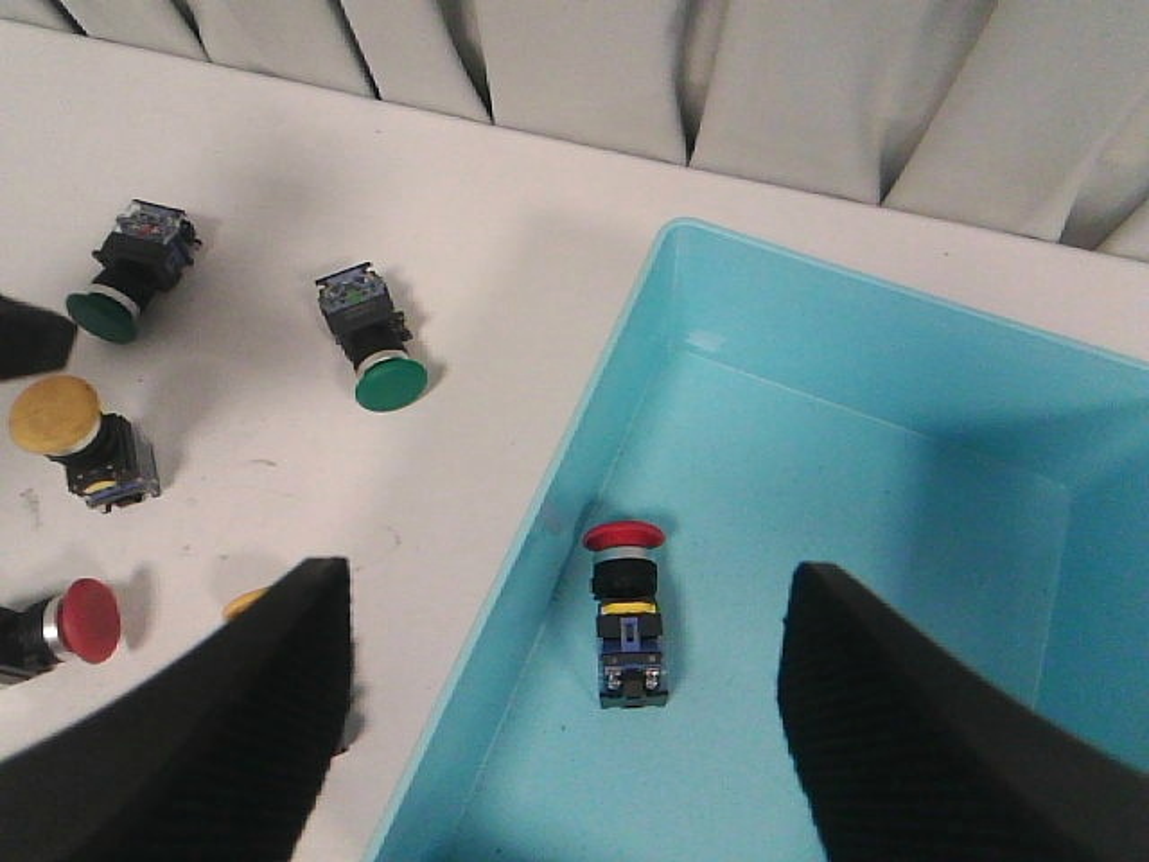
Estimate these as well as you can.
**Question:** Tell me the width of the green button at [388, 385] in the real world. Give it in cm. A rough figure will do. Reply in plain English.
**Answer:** I'd put it at 4 cm.

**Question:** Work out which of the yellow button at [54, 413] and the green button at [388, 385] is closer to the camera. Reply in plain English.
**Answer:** It looks like the yellow button is nearer.

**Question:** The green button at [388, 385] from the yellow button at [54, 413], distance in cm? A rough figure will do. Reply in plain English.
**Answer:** Roughly 15 cm.

